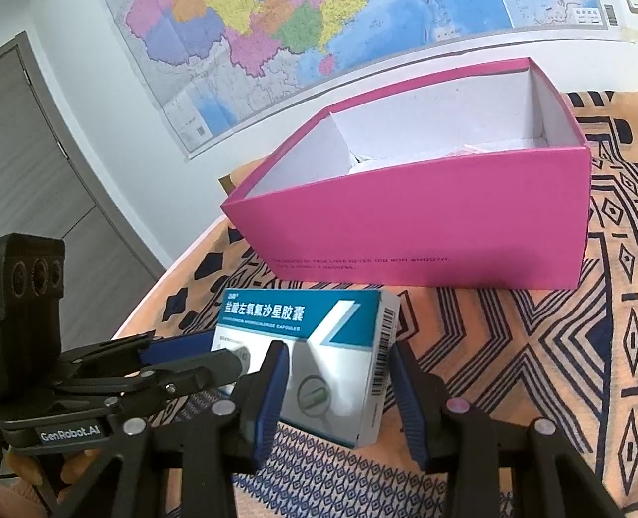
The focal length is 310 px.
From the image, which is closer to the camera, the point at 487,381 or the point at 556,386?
the point at 556,386

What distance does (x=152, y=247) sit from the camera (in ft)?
4.391

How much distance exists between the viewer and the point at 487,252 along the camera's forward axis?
171 mm

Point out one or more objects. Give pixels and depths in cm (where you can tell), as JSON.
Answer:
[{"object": "grey door", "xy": [18, 170]}, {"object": "open pink box", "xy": [428, 229], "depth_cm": 18.2}]

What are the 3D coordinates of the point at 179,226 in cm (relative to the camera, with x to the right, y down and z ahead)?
(-53.8, -12.8, 108.4)

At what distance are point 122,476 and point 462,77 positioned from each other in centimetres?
41.1

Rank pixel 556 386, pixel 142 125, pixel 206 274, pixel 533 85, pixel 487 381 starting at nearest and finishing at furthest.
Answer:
pixel 556 386, pixel 487 381, pixel 533 85, pixel 206 274, pixel 142 125

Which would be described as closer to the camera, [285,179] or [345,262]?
[345,262]

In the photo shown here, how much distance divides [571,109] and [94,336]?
163.3 centimetres

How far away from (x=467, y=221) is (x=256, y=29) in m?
0.472

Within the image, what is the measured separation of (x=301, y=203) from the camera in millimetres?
218

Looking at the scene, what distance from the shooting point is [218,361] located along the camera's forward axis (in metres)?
0.141

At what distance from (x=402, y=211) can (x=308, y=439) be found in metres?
0.156

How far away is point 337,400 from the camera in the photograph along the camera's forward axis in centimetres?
11.2

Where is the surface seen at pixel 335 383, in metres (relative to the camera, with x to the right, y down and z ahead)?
(0.006, 0.050, 0.115)

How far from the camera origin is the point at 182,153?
746 millimetres

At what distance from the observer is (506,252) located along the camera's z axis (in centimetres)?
16.3

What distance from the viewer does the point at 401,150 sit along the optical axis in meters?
0.400
